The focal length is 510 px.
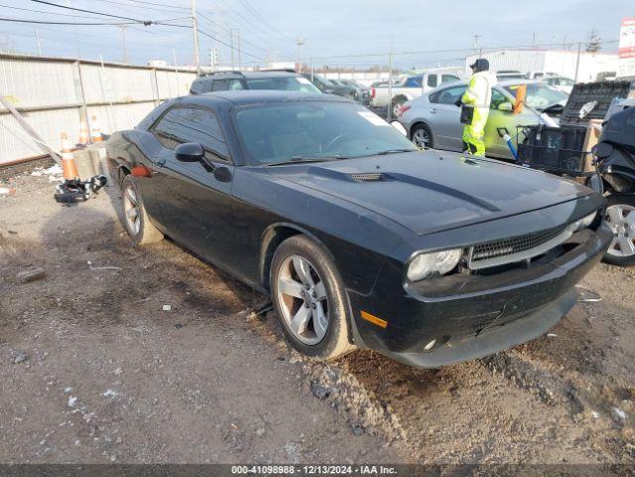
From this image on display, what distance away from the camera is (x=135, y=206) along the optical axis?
5344 millimetres

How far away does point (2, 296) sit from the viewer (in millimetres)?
4160

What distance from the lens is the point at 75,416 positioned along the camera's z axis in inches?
104

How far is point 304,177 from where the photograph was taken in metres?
3.21

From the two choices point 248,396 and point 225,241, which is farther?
point 225,241

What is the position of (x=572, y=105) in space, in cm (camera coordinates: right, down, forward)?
(395, -205, 786)

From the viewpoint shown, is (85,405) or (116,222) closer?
(85,405)

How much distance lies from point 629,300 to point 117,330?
386cm

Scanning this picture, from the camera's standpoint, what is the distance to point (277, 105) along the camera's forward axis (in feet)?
13.2

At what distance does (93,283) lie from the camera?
445 centimetres

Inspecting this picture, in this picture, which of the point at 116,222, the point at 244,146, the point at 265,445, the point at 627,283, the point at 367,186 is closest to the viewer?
the point at 265,445

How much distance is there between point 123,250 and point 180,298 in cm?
155

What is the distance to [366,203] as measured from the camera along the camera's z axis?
2.69 meters

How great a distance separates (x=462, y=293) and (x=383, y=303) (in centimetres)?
37

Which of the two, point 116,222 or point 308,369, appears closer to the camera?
point 308,369

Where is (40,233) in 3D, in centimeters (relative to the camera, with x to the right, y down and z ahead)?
(-329, -6, 602)

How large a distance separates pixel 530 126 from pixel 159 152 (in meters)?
4.98

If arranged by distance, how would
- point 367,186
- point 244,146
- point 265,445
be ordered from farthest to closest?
point 244,146 > point 367,186 > point 265,445

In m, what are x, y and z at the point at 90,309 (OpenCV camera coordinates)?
(-1.75, 0.55, 3.92)

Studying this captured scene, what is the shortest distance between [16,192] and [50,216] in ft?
6.46

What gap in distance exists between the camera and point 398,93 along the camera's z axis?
20.5 meters

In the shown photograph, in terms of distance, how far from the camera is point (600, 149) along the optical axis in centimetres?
481

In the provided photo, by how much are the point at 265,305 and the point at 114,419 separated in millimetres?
1468
